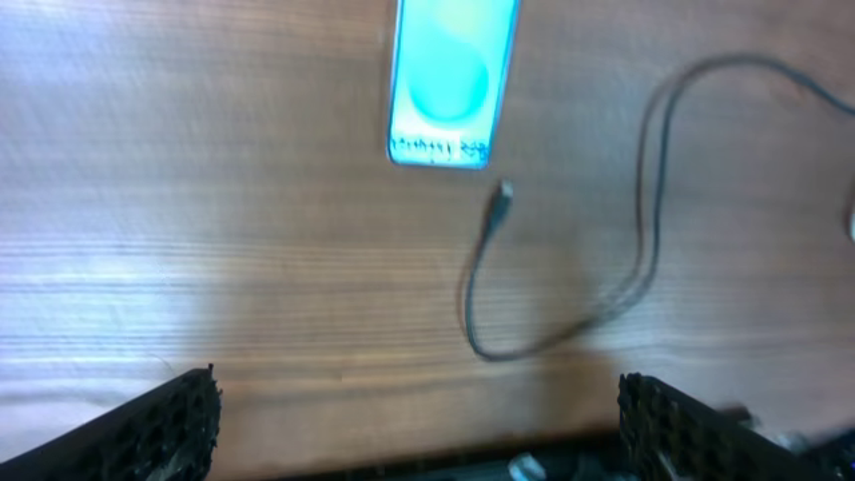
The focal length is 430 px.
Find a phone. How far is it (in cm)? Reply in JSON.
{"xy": [456, 32], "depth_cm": 25.5}
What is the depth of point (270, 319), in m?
0.315
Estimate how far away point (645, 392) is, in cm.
9.0
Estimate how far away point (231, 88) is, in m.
0.247
